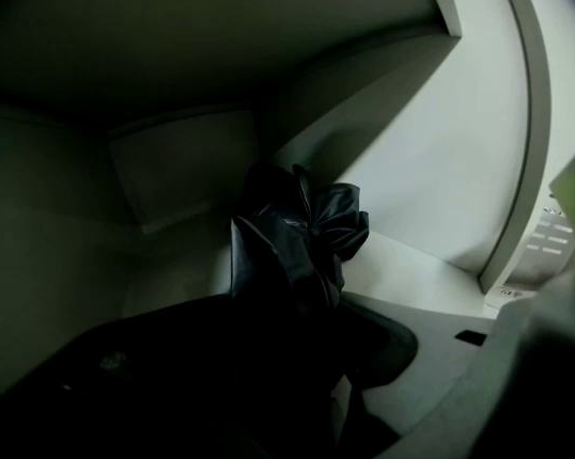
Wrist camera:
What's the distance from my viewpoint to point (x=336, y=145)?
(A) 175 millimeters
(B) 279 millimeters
A
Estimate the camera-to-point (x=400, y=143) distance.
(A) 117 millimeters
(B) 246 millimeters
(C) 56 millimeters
A
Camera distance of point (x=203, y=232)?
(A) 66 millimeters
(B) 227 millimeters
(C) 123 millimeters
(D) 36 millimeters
B
